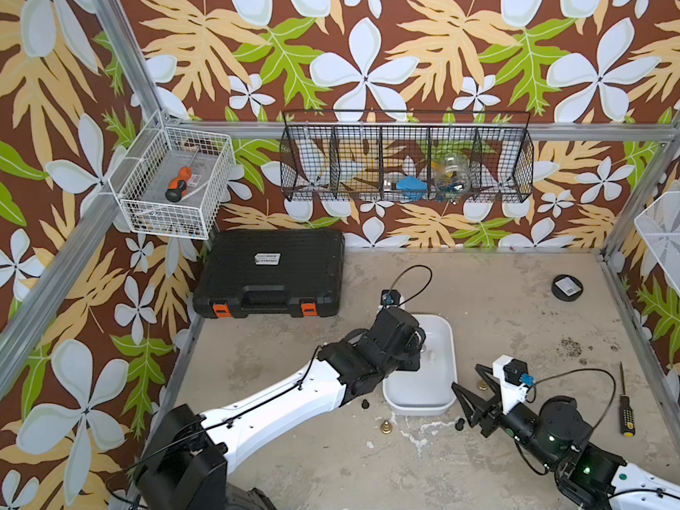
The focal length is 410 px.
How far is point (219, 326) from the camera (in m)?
1.064
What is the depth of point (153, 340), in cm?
93.6
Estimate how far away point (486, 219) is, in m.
1.190
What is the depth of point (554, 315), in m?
1.088
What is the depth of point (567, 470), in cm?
61.1
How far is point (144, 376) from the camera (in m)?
0.904
